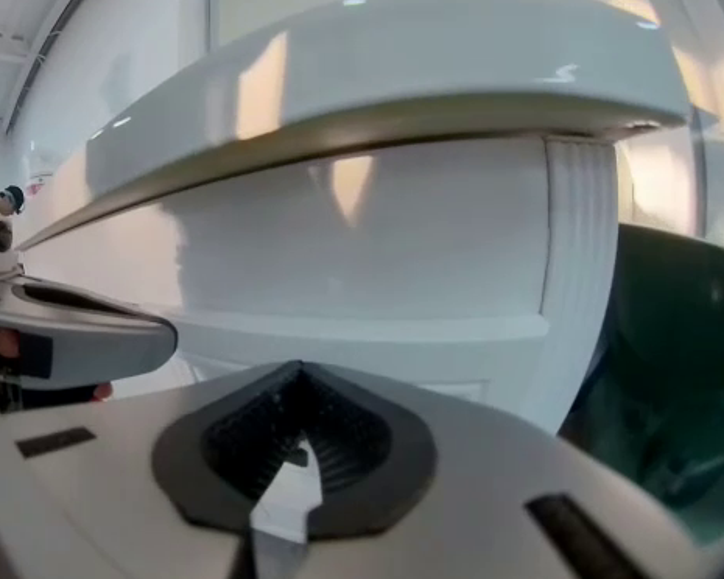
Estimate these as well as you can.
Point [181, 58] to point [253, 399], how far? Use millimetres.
I get 1054 mm.
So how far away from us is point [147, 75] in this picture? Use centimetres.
Point [147, 75] sits about 42.1 cm away.
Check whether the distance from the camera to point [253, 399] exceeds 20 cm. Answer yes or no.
no
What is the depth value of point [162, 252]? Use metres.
I'd say 0.127 m.
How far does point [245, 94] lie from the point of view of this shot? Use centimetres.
Point [245, 94] sits about 5.6 cm away.
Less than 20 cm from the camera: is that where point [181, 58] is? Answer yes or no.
no
